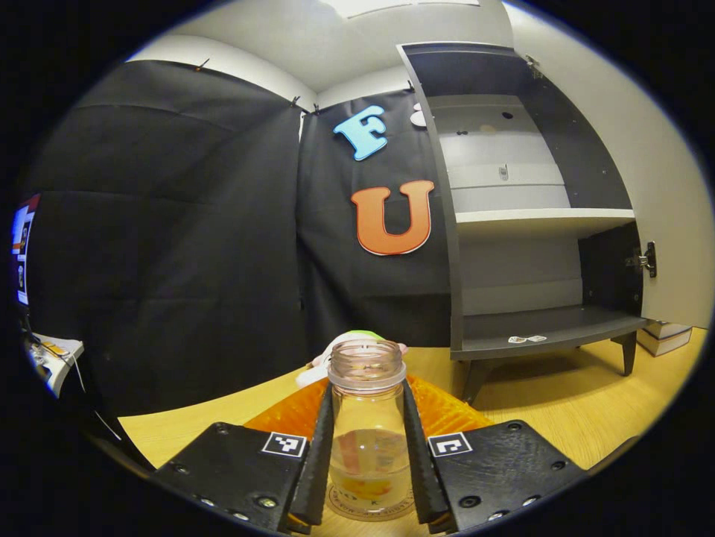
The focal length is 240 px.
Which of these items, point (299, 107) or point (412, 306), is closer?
point (412, 306)

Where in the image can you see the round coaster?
[368,509]

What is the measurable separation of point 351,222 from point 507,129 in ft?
2.113

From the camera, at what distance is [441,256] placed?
69.3 cm

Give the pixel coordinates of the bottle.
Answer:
(368,440)

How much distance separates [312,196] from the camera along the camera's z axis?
0.919 metres

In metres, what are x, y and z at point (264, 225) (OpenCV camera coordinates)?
(-0.345, -0.179, 0.823)

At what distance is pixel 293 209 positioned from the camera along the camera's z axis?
90.8 cm

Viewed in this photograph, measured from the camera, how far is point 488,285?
473mm

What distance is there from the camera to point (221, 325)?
685mm

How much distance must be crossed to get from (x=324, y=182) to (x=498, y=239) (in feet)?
2.412

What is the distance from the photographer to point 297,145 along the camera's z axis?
950mm

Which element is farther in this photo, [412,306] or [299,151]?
[299,151]

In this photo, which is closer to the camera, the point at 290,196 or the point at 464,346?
the point at 464,346

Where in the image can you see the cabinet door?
[667,186]

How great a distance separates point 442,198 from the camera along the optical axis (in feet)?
0.951

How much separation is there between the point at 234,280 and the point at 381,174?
2.228ft

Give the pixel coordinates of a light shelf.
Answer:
(543,214)

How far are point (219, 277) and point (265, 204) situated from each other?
347 millimetres

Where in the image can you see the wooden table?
(569, 402)

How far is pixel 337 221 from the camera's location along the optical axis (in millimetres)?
869

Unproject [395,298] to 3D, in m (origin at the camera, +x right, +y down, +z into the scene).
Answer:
(0.122, 0.110, 0.746)
